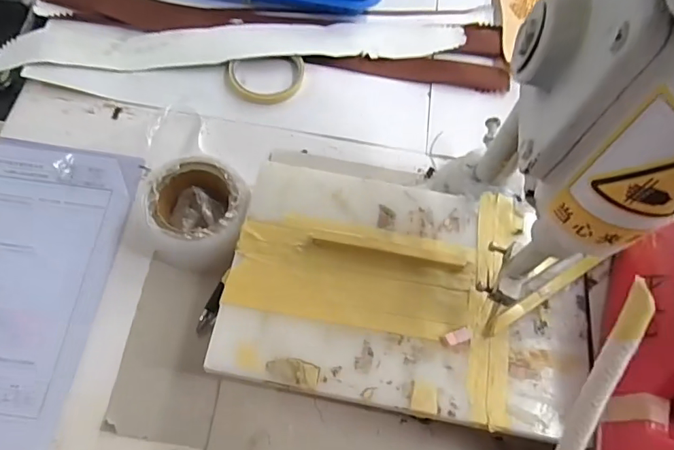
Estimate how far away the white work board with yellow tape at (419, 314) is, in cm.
39.5
